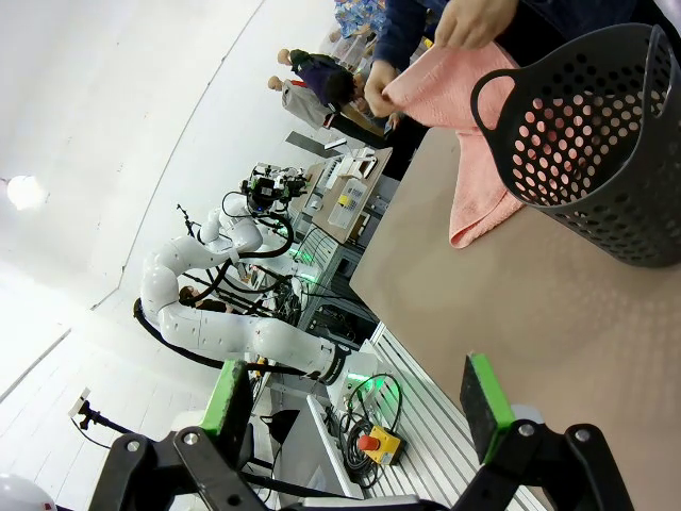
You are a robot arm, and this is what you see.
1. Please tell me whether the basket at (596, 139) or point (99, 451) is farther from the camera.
point (99, 451)
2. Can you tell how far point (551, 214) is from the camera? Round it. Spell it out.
one foot
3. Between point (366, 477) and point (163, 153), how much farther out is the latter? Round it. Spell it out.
eight feet
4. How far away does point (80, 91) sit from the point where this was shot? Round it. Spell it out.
ten feet
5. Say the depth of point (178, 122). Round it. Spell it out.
eleven feet
